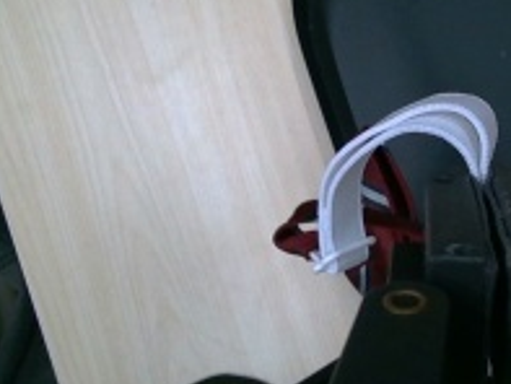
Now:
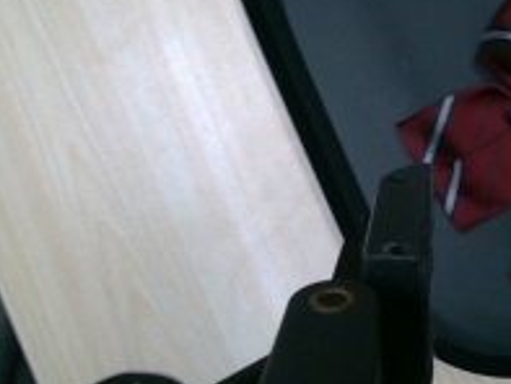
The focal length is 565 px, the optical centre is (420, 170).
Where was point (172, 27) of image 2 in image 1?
[224, 56]
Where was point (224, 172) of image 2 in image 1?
[262, 196]
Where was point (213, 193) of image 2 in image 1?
[250, 214]
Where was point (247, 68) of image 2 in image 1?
[293, 101]
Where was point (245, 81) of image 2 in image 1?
[289, 113]
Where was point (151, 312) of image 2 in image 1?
[179, 323]
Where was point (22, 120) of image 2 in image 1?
[69, 130]
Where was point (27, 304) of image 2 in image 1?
[56, 307]
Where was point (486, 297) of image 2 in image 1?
hidden
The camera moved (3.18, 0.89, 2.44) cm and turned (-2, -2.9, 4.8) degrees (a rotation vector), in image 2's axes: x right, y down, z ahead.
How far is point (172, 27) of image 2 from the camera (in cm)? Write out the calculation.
Match in image 1: (224, 56)
Lens distortion: small
Without the rotation = (224, 56) rotated by (2, 2.9, -4.8) degrees = (245, 53)
Shift in x = 245 - 172 = 73 px
Pixels from centre = 245 - 420 = -175 px
Depth = (focal length * move right - pixels from centre * move ahead) / shift = (565 * 3.18 - (-175) * 2.44) / 73 = (1796.7 - (-427)) / 73 = 2223.7 / 73 = 30.5 cm
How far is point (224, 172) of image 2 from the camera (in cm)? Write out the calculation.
Match in image 1: (262, 196)
Lens distortion: small
Without the rotation = (262, 196) rotated by (2, 2.9, -4.8) degrees = (294, 188)
Shift in x = 294 - 224 = 70 px
Pixels from centre = 294 - 420 = -126 px
Depth = (focal length * move right - pixels from centre * move ahead) / shift = (565 * 3.18 - (-126) * 2.44) / 70 = (1796.7 - (-307.44)) / 70 = 2104.14 / 70 = 30.1 cm
